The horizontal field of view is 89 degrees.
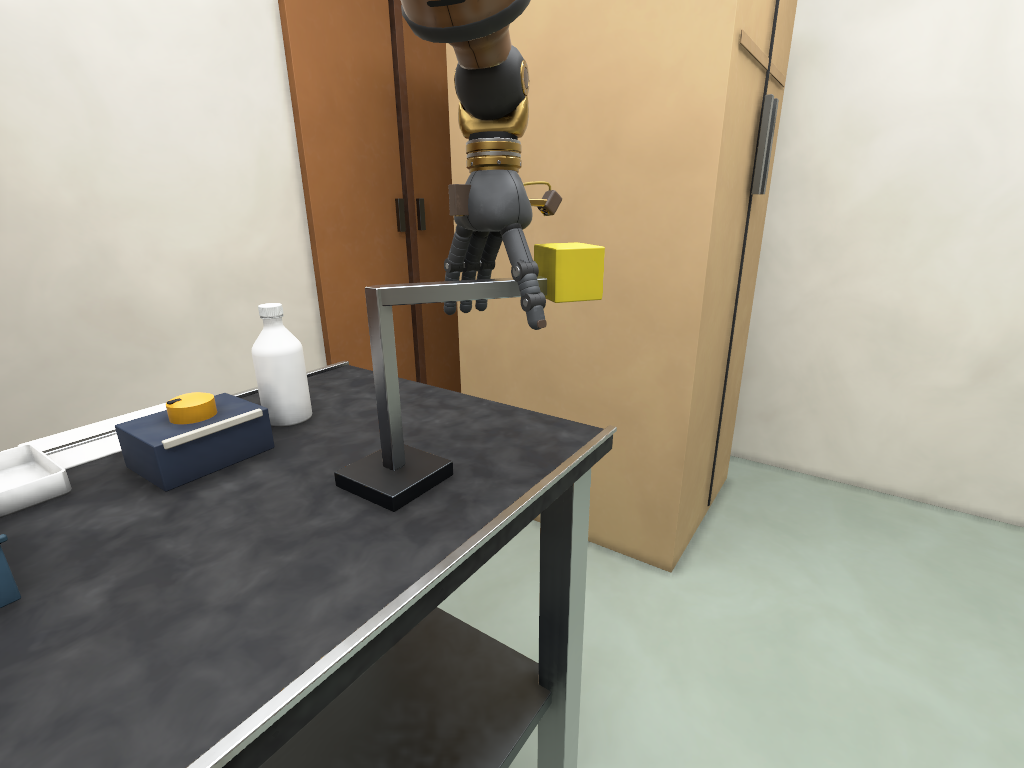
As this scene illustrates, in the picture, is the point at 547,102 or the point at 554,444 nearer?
the point at 554,444

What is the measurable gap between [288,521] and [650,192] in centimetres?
125.2

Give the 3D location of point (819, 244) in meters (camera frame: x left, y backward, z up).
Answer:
(-1.217, -2.053, 0.552)

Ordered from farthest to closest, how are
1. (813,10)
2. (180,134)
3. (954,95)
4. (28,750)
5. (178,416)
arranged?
1. (813,10)
2. (954,95)
3. (180,134)
4. (178,416)
5. (28,750)

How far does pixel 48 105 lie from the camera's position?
123.4cm

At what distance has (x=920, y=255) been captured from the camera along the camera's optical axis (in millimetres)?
1886

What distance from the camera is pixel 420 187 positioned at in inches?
86.83

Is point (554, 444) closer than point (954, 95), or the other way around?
point (554, 444)

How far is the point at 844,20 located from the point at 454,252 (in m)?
2.072

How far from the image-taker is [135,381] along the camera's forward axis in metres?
1.491

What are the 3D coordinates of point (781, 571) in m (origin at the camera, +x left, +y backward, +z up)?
(-0.895, -1.722, -0.623)

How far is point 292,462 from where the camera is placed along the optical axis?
0.676m

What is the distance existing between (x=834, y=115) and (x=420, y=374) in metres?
1.936

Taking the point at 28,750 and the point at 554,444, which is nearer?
the point at 28,750

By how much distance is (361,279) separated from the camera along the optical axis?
203.9cm

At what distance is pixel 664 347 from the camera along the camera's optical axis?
1514mm

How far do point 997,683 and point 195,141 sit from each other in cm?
261.2

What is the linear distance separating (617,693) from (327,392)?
1.038 meters

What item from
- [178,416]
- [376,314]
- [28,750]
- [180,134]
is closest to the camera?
[28,750]

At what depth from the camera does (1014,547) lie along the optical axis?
72.01 inches

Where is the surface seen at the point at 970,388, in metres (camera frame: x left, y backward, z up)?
(-1.690, -1.912, -0.017)

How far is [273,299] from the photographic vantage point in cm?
179.0

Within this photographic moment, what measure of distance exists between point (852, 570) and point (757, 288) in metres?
1.148
